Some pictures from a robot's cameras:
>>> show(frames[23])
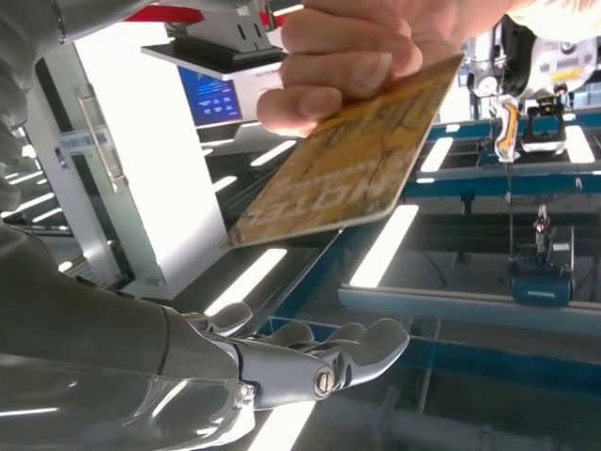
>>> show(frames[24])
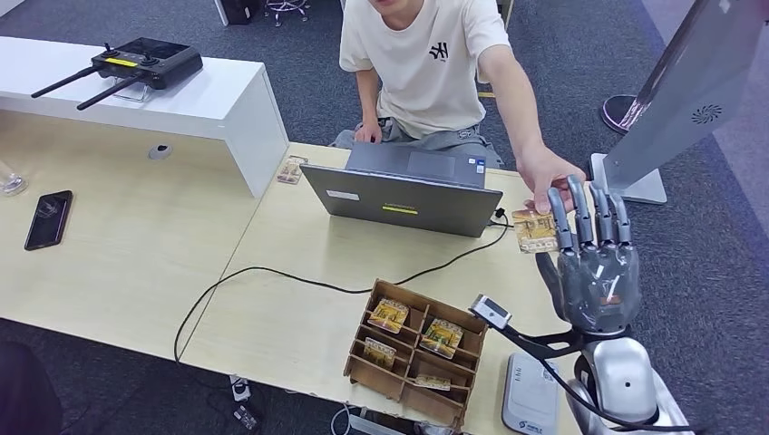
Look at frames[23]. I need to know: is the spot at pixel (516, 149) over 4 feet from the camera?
Yes

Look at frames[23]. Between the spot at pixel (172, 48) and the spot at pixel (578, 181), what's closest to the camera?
The spot at pixel (172, 48)

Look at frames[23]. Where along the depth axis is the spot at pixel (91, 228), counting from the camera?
Roughly 11.3 feet

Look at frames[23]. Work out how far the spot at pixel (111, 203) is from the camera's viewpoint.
Roughly 10.7 feet

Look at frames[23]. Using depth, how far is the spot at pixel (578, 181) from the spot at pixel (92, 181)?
Roughly 13.0 feet

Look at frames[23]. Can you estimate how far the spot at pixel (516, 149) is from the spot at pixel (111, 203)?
Roughly 9.5 feet

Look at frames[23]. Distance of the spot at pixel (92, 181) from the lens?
Roughly 10.7 feet

